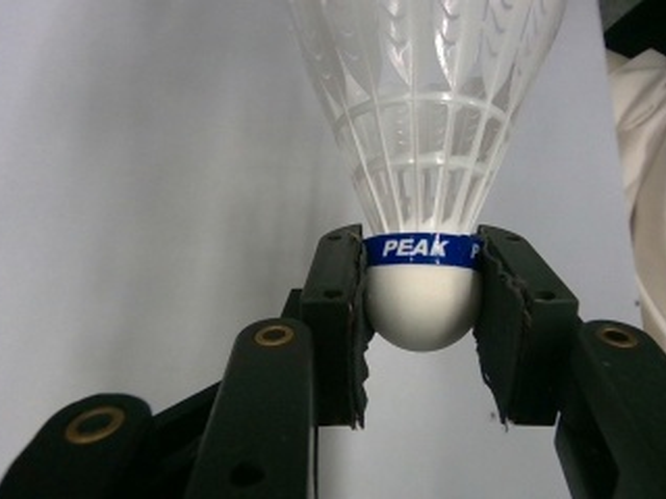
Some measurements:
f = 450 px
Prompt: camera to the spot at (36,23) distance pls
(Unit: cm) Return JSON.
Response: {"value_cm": 23.8}

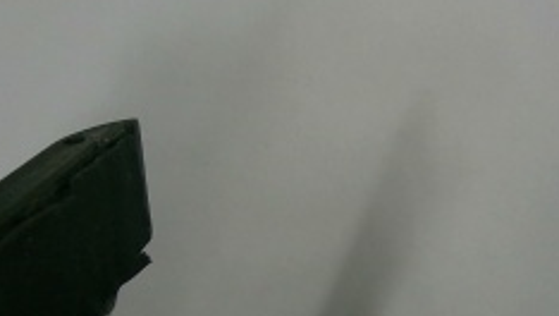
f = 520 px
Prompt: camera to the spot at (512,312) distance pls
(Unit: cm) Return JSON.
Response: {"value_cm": 18.2}

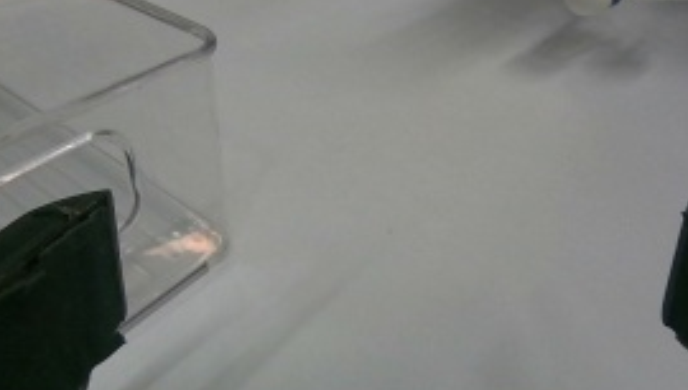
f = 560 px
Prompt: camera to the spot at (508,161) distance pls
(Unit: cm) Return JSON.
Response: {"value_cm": 24.7}

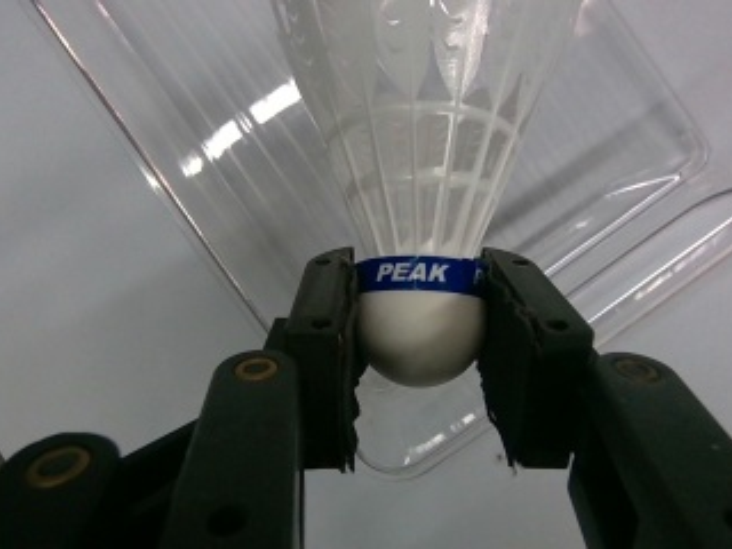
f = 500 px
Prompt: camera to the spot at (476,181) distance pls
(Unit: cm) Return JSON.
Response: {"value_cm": 9.2}

